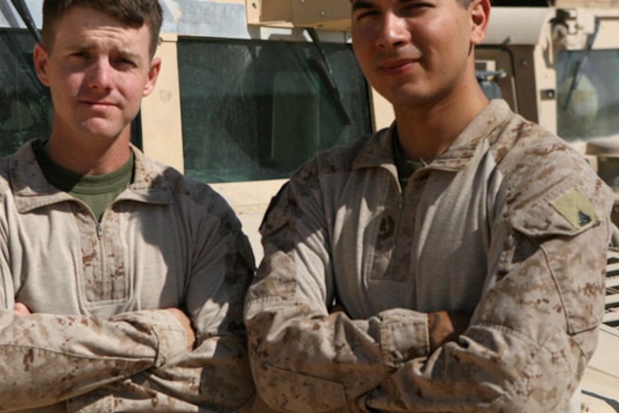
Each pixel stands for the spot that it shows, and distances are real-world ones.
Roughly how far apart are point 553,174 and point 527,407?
39cm

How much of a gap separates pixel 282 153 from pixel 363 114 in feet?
1.34

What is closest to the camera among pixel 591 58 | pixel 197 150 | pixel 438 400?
pixel 438 400

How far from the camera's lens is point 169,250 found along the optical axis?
2.77 meters

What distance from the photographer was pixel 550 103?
7402 mm

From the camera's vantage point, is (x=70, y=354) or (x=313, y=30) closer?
(x=70, y=354)

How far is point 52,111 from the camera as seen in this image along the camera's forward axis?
3689 millimetres

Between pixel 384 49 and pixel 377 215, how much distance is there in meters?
0.29

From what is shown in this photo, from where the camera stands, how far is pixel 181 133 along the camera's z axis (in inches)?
156

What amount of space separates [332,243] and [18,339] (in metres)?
0.57

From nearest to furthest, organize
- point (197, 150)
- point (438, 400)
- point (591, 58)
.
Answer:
1. point (438, 400)
2. point (197, 150)
3. point (591, 58)

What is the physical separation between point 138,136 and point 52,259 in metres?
1.19

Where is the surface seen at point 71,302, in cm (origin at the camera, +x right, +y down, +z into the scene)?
(-42, 17, 268)

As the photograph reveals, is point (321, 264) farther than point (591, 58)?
No

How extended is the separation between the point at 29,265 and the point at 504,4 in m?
6.25

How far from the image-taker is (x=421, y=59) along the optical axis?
2570 millimetres

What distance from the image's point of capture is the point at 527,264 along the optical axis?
2396mm

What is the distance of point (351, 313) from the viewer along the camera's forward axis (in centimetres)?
263

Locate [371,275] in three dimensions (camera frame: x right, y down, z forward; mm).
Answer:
(106, 118, 2602)

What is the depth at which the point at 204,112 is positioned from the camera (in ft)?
13.3

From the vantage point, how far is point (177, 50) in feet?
13.1

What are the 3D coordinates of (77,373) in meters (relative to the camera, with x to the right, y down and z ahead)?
(-0.39, 0.28, 2.54)
